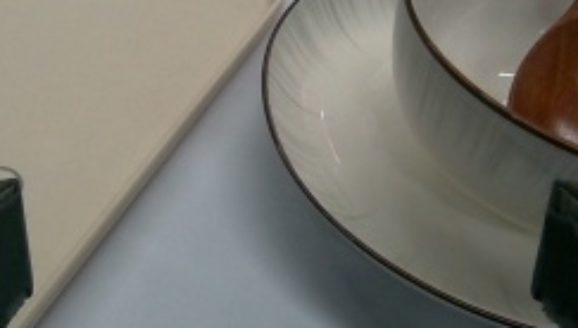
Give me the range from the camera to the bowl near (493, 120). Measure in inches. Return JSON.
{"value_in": 4.8}

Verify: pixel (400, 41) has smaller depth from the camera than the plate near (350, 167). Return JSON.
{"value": true}

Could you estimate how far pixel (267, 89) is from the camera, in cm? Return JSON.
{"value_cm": 17.8}

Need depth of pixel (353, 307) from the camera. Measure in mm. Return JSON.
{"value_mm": 165}

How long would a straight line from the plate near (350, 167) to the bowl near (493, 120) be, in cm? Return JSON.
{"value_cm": 7.4}

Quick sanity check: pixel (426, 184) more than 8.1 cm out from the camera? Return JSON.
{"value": true}

